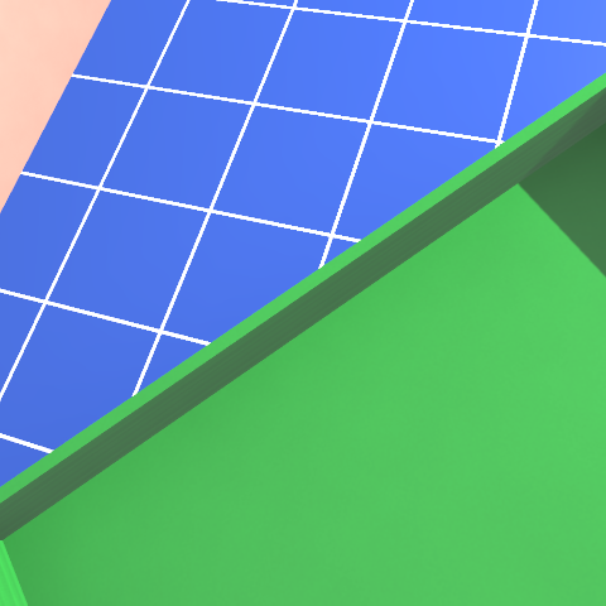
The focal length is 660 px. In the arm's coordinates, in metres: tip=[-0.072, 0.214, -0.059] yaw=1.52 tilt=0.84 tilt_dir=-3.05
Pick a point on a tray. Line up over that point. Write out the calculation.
Tray: at (456, 404)
Spot straight below the gripper: (408, 566)
Offset right in the image ≈ 0.011 m
Offset up in the image ≈ 0.031 m
Image right, in the arm's axes = (cos(yaw), sin(yaw)) = (cos(1.52), sin(1.52)) = (0.051, 0.999)
Image up, in the arm's axes = (-sin(yaw), cos(yaw)) = (-0.999, 0.051)
Move = offset right × image right + offset up × image up = 0.011 × (0.051, 0.999) + 0.031 × (-0.999, 0.051) = (-0.030, 0.013) m
Target = tip + move = (-0.072, 0.214) + (-0.030, 0.013) = (-0.102, 0.227) m
Distance to move = √((-0.030)² + 0.013²) = 0.033 m
Lined up before moving (within 0.02 m)? 0.033 ≥ 0.02, so no
